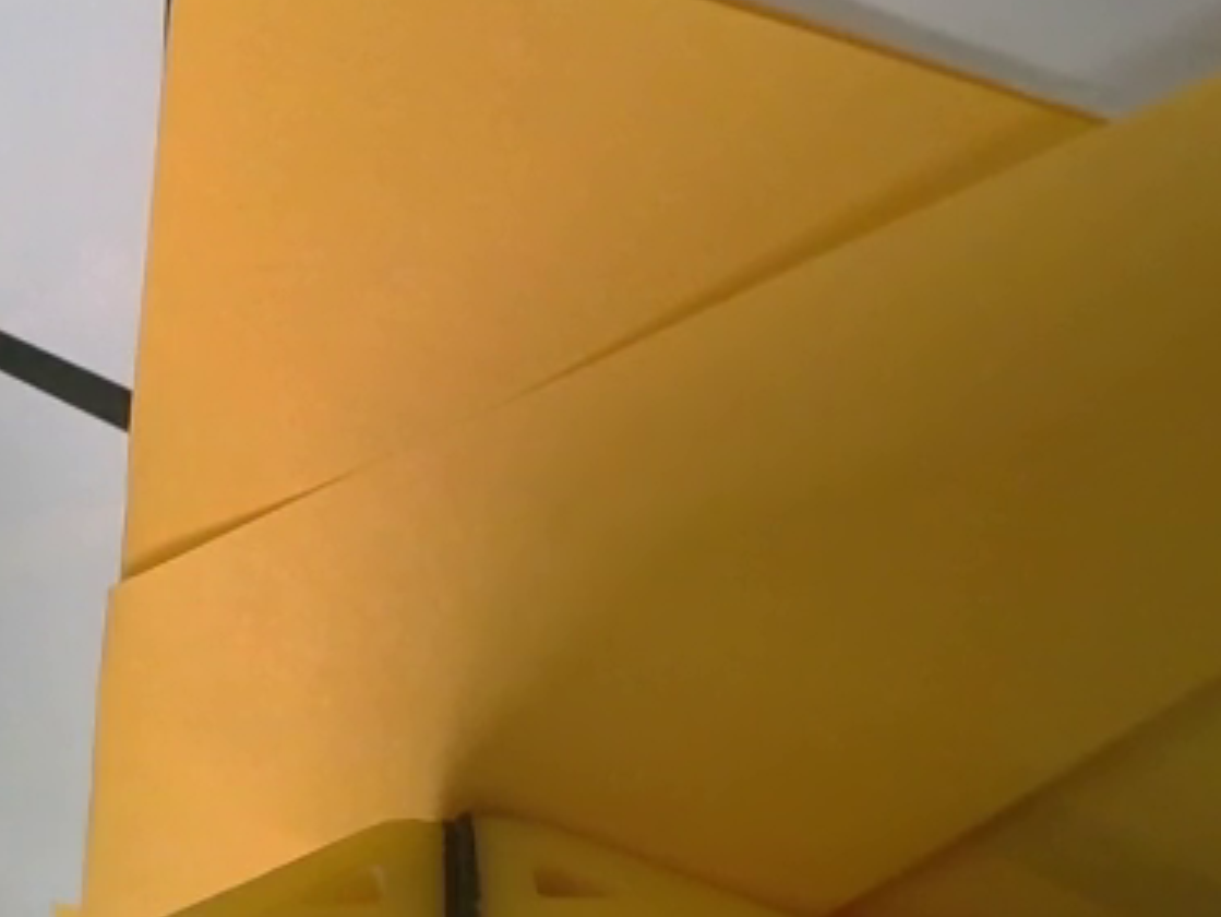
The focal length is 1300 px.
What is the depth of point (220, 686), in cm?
10.7
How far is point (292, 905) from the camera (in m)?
0.075
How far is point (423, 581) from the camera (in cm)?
9.0
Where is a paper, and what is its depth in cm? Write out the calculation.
Location: (780, 591)
Opposite edges: (719, 305), (965, 833)
Span in pixels = sqrt((965 - 719)^2 + (833 - 305)^2) = 582 px
Real span: about 3.1 cm
Depth = focal length * real span / span in pixels = 1300 * 3.1 / 582 = 6.9 cm
